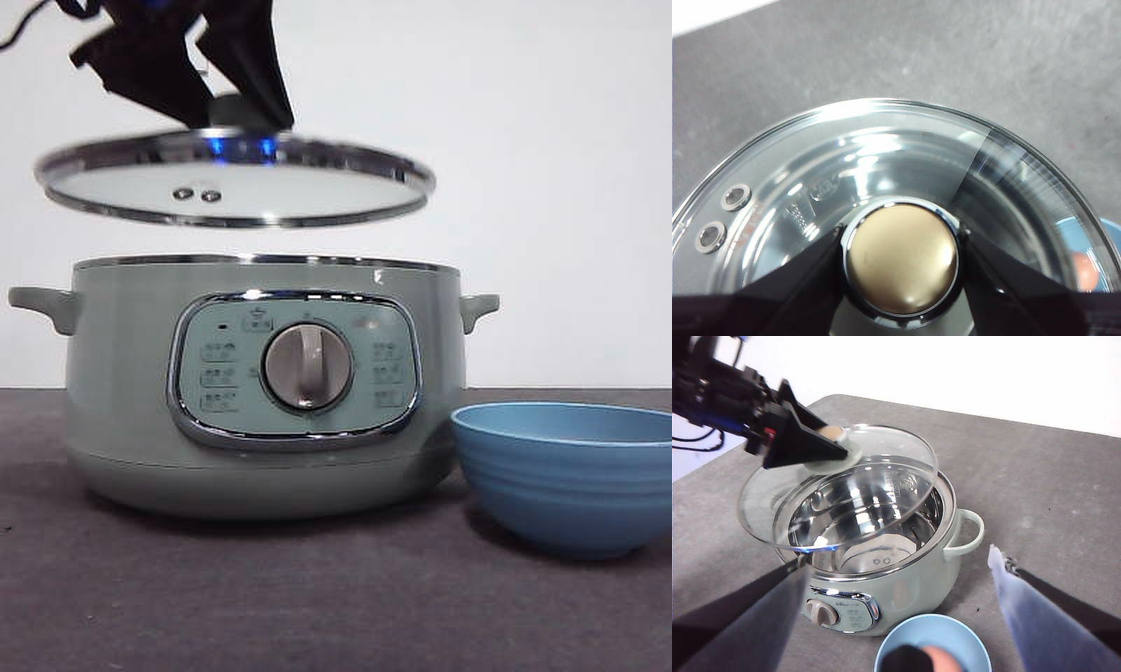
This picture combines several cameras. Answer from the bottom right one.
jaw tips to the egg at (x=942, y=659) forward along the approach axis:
16 centimeters.
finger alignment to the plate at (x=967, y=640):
Right: 7 centimeters / down: 20 centimeters.
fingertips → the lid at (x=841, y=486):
36 centimeters.
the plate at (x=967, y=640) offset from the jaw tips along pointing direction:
16 centimeters.
